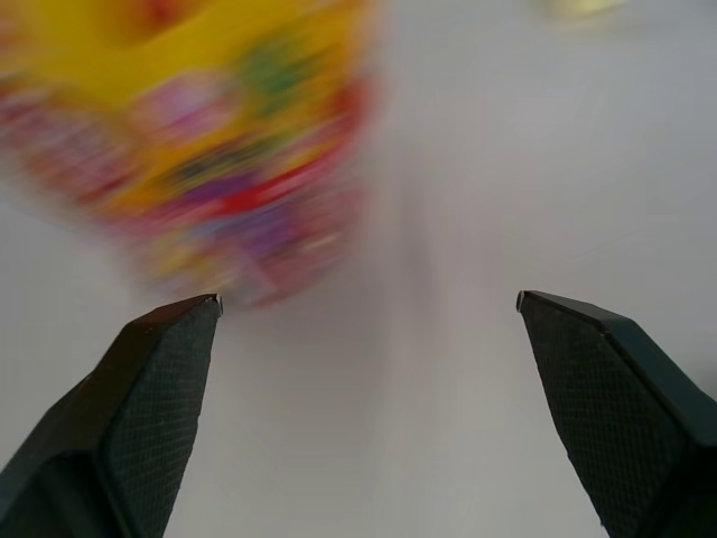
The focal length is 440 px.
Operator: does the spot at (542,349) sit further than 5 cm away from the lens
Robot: Yes.
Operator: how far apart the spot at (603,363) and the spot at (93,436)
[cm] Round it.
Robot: 8 cm.
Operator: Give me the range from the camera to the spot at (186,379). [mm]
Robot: 81 mm.
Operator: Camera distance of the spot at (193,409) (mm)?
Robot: 85 mm.
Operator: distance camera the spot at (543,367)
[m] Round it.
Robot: 0.09 m.
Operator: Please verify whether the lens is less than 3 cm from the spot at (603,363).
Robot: No.
